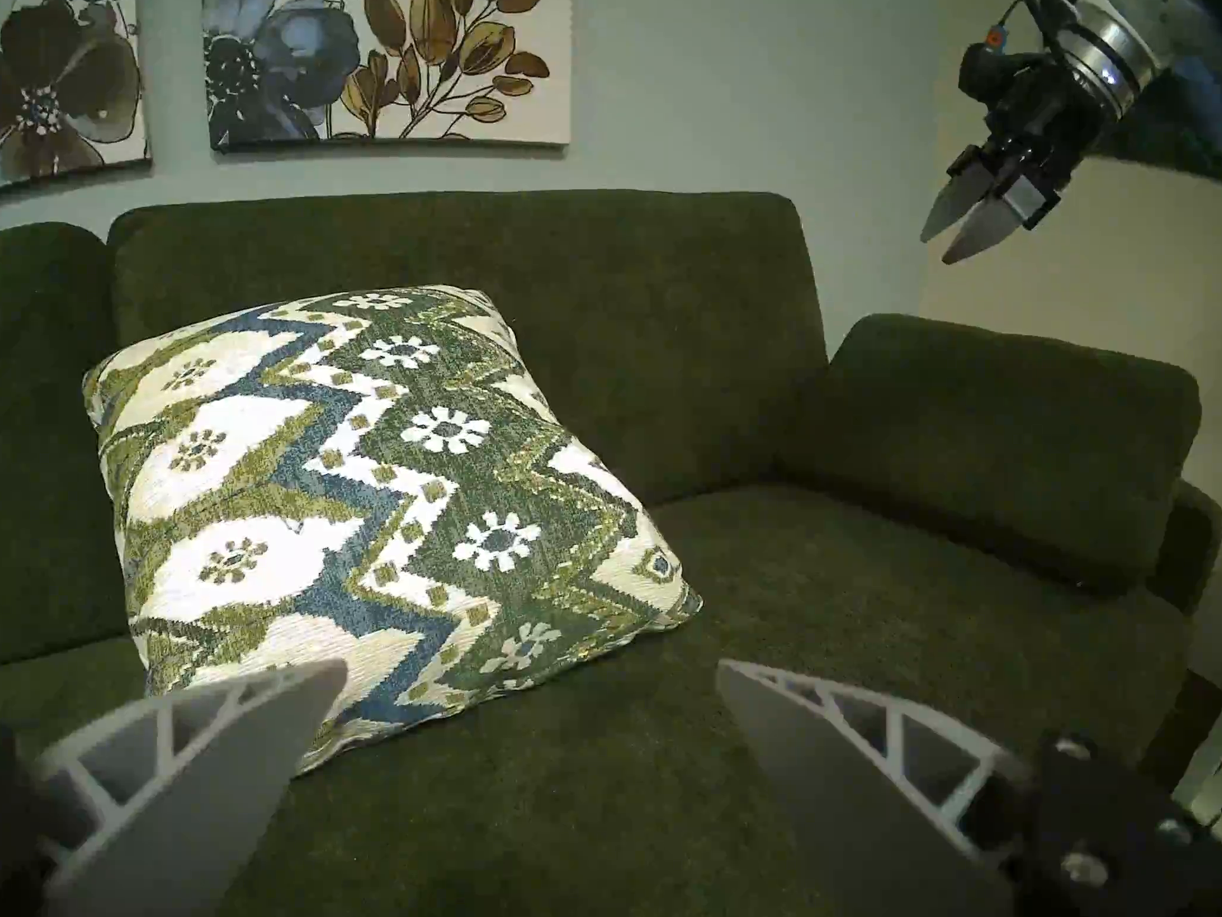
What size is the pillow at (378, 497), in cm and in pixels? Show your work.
Real span ~ 32.6 cm
Edge pixels: (126, 592), (565, 428)
Apparent span = sqrt((565 - 126)**2 + (592 - 428)**2) = 469 px
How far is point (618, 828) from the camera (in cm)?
33.3
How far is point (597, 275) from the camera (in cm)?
72.6
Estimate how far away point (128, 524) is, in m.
0.37
